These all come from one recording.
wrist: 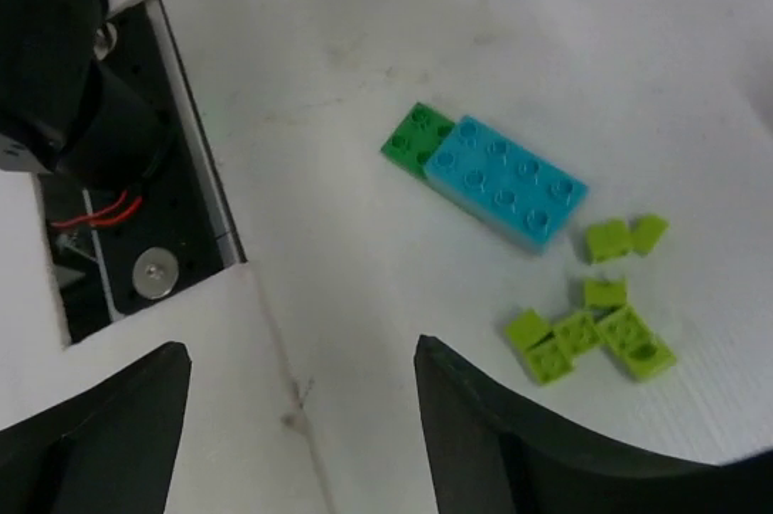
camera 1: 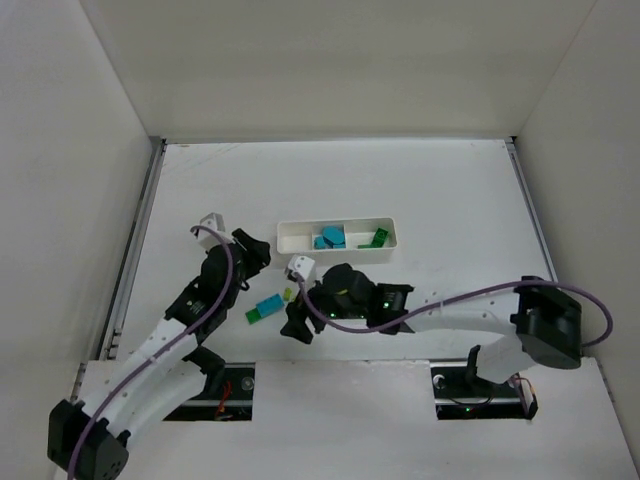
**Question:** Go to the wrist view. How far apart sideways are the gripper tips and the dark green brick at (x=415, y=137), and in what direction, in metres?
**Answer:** 0.052 m to the right

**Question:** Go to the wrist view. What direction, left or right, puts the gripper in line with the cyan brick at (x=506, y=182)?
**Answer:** Right

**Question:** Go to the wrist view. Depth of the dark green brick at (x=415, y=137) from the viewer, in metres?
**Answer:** 0.275 m

